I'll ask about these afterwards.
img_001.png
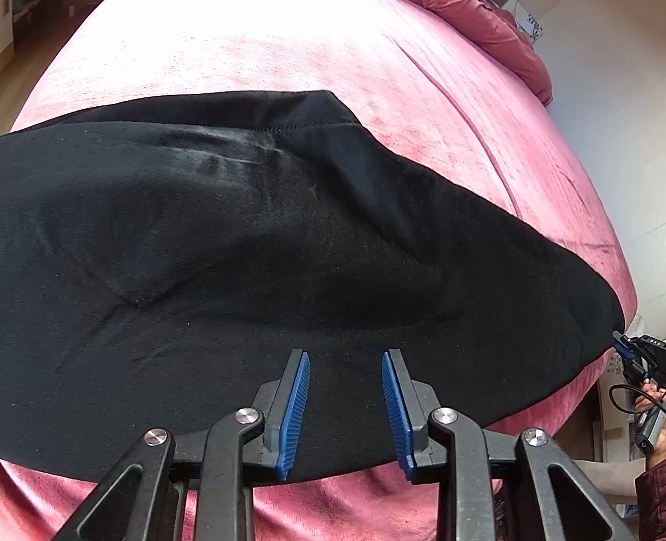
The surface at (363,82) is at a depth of 314 mm.
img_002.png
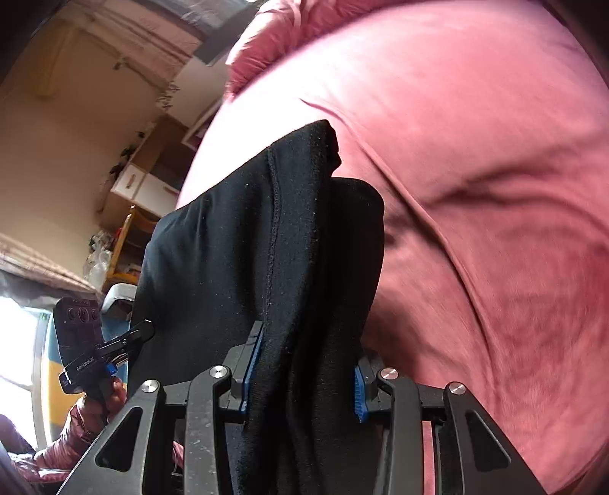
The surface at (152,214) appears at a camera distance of 1284 mm.
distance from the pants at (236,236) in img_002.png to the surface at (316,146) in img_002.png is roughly 76 mm
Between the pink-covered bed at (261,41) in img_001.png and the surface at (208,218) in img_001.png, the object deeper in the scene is the pink-covered bed at (261,41) in img_001.png.
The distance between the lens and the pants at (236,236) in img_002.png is 143 mm.
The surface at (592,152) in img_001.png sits 1274 mm from the camera.
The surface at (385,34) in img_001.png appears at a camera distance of 429 mm.
